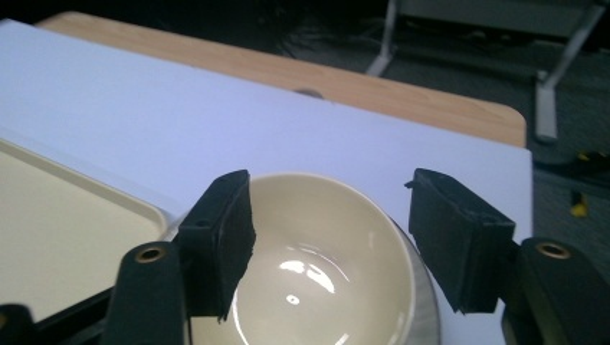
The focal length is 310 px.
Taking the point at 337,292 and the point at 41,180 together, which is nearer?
the point at 337,292

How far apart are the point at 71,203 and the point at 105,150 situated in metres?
0.069

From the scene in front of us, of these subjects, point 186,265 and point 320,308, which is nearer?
point 186,265

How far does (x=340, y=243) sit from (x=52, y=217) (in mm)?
243

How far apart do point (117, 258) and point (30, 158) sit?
15.9 cm

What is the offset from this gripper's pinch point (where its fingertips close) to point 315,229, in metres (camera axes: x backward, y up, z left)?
(-0.094, -0.031, 0.001)

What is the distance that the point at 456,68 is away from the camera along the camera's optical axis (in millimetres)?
1535

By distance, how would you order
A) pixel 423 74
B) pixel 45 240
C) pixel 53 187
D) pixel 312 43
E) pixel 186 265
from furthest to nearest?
pixel 312 43 → pixel 423 74 → pixel 53 187 → pixel 45 240 → pixel 186 265

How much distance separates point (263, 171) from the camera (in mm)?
291

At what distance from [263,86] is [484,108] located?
26.5 centimetres

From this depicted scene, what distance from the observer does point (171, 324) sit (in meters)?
0.049

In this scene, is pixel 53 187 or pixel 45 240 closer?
pixel 45 240

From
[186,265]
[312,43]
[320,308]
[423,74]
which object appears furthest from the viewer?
[312,43]

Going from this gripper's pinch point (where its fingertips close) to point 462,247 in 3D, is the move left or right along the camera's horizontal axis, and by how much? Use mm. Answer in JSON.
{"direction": "right", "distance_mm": 27}

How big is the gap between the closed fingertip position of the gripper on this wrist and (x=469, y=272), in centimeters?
5.3

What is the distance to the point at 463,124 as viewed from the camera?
352mm

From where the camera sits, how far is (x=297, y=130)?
12.85 inches

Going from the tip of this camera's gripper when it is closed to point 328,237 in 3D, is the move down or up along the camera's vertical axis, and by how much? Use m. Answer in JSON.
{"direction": "down", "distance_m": 0.036}

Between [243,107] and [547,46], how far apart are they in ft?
6.430

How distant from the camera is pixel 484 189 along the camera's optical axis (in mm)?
268

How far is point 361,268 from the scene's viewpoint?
0.194 m

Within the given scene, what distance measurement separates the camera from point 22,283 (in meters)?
0.225

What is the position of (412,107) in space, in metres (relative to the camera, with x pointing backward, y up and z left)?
(-0.374, 0.078, -0.129)

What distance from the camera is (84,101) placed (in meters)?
0.377

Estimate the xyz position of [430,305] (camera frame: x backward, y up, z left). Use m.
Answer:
(-0.181, -0.078, -0.074)

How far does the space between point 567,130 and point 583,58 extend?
0.670 meters

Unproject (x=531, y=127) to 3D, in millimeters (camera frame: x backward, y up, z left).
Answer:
(-1248, 181, -913)
